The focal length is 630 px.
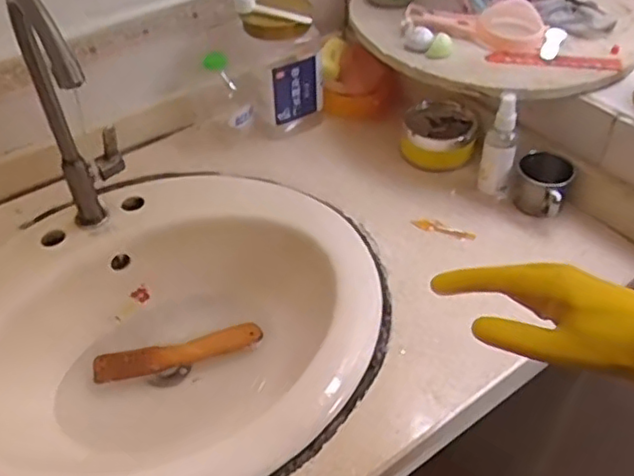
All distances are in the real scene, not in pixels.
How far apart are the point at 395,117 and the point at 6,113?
0.54 m

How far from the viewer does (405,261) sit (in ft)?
2.46

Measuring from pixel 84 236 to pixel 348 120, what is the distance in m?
0.42

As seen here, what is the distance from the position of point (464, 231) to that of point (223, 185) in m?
0.32

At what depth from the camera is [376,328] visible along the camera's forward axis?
701 millimetres

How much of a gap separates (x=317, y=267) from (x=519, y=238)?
24.7cm

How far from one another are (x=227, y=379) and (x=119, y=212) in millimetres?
251

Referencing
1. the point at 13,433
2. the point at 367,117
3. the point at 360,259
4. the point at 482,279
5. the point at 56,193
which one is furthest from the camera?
the point at 367,117

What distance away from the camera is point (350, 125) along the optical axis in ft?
3.12

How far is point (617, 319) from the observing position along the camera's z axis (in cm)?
39.5

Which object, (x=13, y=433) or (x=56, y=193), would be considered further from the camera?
(x=56, y=193)

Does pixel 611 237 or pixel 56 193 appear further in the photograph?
pixel 56 193

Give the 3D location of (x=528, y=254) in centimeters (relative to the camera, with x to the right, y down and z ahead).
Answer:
(25.2, 2.0, 75.5)

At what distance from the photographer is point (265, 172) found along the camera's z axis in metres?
0.88

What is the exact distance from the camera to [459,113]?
35.23 inches

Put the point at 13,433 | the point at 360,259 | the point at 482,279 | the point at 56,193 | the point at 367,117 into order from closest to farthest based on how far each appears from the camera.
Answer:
the point at 482,279 < the point at 13,433 < the point at 360,259 < the point at 56,193 < the point at 367,117

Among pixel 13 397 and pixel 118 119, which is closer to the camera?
pixel 13 397

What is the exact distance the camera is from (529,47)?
2.684 feet

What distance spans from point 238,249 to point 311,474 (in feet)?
1.07

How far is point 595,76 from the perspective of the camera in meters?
0.78

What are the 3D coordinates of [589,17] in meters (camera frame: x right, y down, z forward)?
(0.366, -0.296, 0.852)

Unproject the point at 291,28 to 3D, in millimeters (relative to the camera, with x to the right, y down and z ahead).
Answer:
(-34, -278, 840)

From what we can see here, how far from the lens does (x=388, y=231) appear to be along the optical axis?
782 mm
